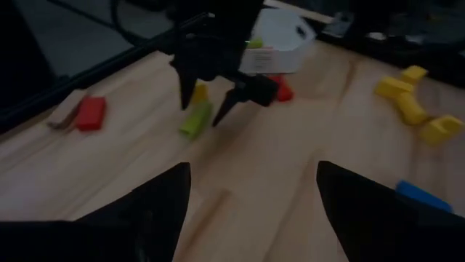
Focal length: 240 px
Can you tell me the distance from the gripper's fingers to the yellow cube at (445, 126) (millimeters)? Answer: approx. 449 mm
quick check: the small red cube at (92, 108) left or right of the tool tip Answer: left
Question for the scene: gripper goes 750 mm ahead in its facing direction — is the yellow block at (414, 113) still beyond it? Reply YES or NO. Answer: NO
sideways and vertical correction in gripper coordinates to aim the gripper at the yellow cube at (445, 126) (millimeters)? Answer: 345 mm right, 69 mm down
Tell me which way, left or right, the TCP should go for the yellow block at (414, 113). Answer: right
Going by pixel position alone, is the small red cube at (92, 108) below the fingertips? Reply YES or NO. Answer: NO
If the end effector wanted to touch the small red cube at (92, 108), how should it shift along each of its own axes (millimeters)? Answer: 229 mm left, 31 mm down, 254 mm forward
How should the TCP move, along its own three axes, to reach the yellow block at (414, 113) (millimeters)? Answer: 307 mm right, 51 mm down, 303 mm forward
